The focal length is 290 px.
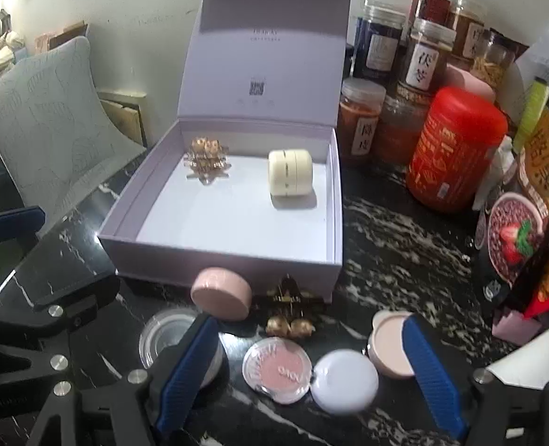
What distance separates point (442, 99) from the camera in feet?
0.89

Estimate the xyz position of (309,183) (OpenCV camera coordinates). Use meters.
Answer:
(0.039, -0.044, 0.323)

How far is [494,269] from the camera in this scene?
228mm

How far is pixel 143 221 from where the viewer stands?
31.6 cm

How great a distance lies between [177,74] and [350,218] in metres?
0.67

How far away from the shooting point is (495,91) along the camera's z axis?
0.30 metres

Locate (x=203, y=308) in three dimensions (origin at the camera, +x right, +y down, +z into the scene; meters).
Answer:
(-0.062, 0.072, 0.235)

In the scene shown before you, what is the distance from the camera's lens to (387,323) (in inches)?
8.76

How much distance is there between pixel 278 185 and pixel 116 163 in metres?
0.77

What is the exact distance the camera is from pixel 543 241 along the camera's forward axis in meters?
0.17

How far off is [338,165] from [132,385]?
288 millimetres

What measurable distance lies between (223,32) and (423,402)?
1.638 feet

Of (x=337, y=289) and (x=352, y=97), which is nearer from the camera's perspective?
(x=337, y=289)

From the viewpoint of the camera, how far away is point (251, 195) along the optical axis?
350 mm

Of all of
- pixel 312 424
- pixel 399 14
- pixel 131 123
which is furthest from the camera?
pixel 131 123

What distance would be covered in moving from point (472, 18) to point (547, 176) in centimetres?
28.3

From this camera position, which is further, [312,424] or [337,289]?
[337,289]

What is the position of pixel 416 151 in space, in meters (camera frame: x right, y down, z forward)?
(0.185, -0.099, 0.342)

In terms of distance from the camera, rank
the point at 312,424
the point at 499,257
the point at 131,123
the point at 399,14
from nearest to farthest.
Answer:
the point at 312,424 → the point at 499,257 → the point at 399,14 → the point at 131,123

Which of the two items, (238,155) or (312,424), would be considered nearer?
(312,424)

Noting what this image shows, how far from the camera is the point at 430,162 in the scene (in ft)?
1.03

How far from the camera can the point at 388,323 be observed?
222 millimetres

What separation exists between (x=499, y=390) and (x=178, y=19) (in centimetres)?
85.0
